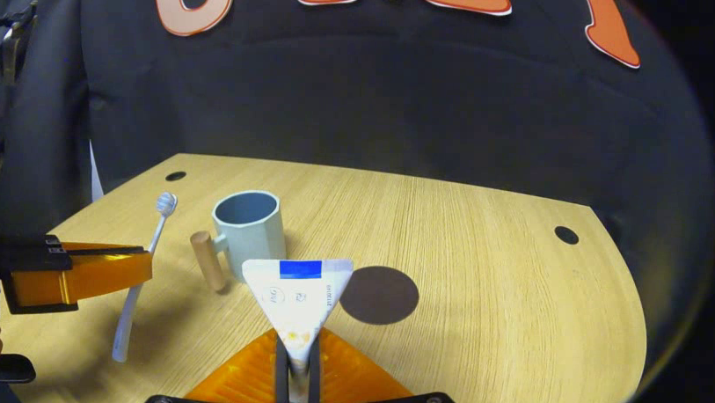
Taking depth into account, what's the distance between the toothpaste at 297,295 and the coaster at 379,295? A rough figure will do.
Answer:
0.21 meters
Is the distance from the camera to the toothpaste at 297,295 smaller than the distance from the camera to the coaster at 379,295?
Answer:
yes
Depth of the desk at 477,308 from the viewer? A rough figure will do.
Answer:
0.29 meters
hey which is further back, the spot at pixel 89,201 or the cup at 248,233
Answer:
the spot at pixel 89,201
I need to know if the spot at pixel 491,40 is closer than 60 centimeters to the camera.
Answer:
yes
